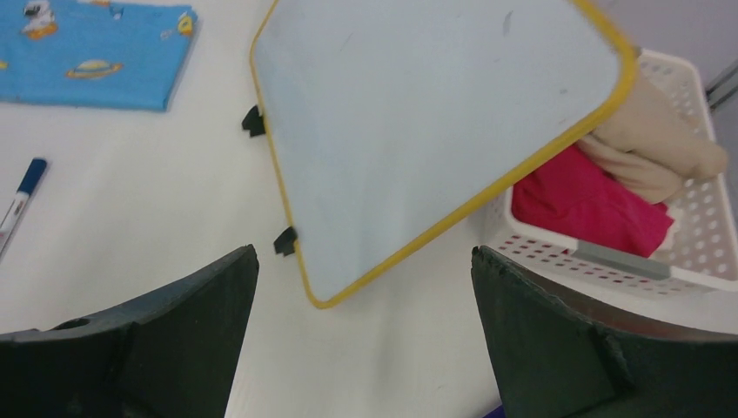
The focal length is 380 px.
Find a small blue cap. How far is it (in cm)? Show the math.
Position in the image: (36, 167)
Edge pixels: (24, 192), (41, 159)
Size in pixels = √((41 − 24)² + (192 − 159)²) = 37 px
Physical size ≈ 3.8 cm
Depth = focal length × physical size / size in pixels = 380 × 3.8 / 37 = 39.0 cm
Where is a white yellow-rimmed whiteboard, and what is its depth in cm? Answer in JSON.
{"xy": [426, 95], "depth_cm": 24.6}
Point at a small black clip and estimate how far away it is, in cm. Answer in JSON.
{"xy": [252, 124], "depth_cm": 42.1}
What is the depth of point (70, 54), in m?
0.455
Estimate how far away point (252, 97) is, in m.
0.462
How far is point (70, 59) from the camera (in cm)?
45.1
